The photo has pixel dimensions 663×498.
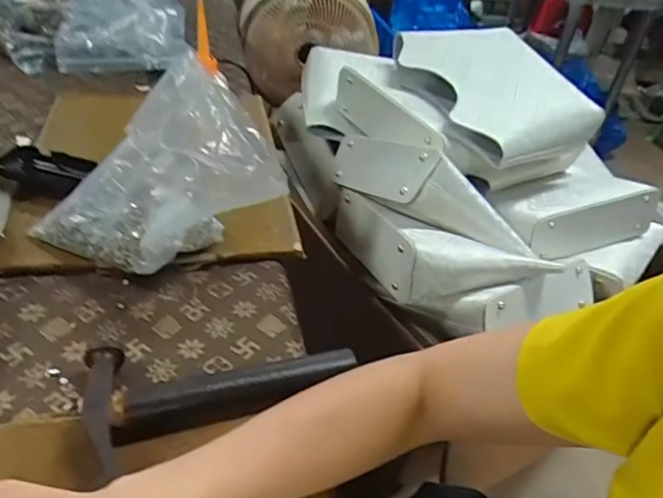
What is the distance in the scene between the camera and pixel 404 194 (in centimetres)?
71.8

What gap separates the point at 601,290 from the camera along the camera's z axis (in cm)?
85.9

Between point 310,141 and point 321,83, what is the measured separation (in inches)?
4.28

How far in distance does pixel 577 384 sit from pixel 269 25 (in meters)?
1.08

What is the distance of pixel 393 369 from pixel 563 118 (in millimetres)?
696

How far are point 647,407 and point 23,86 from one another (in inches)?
35.39

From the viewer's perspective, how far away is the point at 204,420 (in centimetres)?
38.8

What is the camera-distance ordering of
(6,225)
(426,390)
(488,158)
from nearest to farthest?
(426,390) < (6,225) < (488,158)

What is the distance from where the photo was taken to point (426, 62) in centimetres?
87.5

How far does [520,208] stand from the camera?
840 mm

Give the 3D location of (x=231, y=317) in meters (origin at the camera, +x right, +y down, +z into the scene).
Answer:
(-0.094, 0.064, 0.487)

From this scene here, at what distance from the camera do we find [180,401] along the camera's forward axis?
0.38 meters

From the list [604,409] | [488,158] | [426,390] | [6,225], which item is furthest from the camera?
[488,158]

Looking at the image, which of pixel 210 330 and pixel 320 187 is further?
pixel 320 187

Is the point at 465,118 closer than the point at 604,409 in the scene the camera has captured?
No

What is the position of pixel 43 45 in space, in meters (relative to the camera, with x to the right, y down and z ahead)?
(-0.482, -0.340, 0.867)

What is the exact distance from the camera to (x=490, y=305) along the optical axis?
26.71 inches

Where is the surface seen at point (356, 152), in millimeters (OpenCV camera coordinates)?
(42, -166, 889)

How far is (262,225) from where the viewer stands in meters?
0.57

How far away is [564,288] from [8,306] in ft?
2.51

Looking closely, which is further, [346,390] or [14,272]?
[14,272]

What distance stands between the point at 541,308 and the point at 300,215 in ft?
1.42

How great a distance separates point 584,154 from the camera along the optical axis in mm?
1081
